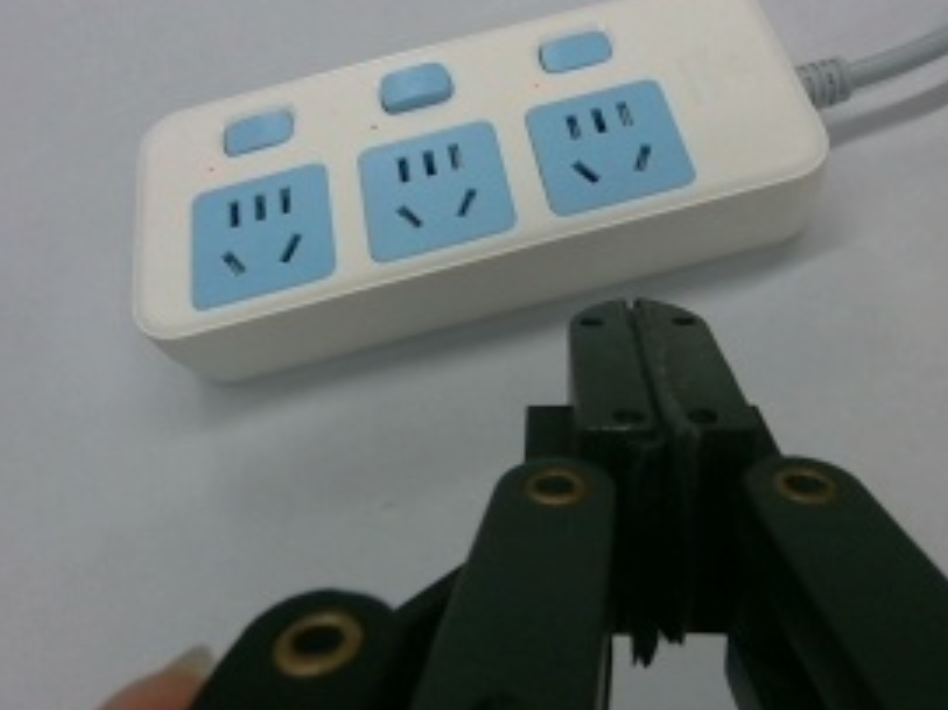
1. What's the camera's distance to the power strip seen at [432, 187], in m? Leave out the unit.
0.180
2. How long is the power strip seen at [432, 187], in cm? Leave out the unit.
16.3
